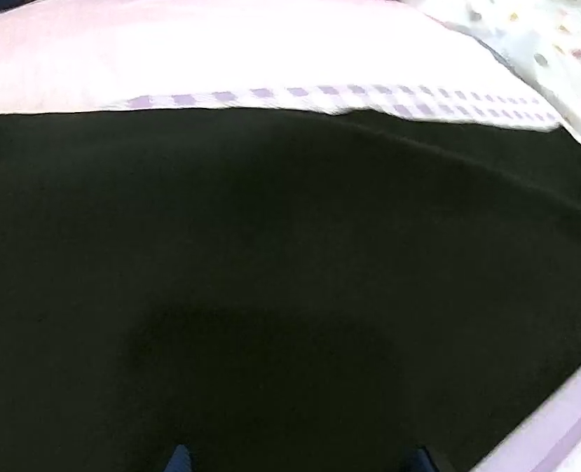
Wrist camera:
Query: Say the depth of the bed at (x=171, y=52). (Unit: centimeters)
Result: Approx. 28.8cm.
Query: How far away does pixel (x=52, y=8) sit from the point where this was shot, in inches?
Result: Approx. 12.3in.
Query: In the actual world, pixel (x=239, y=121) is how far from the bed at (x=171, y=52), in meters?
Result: Approx. 0.121m.
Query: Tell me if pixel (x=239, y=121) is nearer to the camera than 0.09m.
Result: No.
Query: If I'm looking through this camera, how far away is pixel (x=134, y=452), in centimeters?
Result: Approx. 11.3cm.
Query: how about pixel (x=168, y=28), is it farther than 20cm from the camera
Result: Yes.
